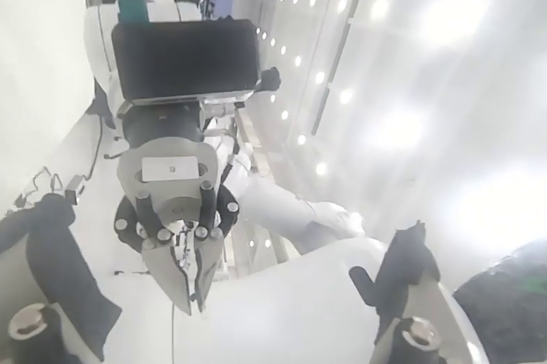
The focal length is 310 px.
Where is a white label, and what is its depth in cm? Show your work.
Location: (154, 168)
Edges: (141, 170), (198, 168)
Size in pixels = sqrt((198 - 141)^2 + (170 - 168)^2) = 57 px
True size ≈ 4.0 cm
Depth = focal length * true size / size in pixels = 310 * 4.0 / 57 = 21.8 cm
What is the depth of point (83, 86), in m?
0.65
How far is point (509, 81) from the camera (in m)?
3.82
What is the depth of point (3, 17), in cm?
36.7
